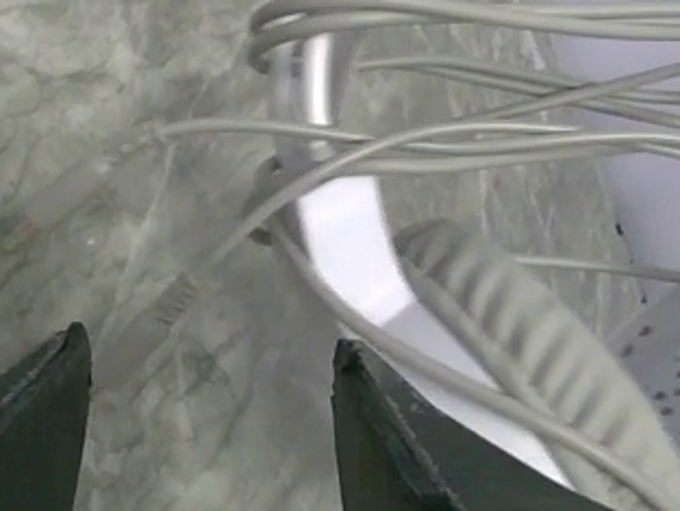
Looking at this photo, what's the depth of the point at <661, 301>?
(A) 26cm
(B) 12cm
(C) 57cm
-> A
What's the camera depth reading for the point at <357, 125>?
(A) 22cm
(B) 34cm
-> B
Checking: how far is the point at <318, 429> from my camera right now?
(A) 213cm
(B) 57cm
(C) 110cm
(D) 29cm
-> D
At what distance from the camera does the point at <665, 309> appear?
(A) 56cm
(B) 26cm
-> B
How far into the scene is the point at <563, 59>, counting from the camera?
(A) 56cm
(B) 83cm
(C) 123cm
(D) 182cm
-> A
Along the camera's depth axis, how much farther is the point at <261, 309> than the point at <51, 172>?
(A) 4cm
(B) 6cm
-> B
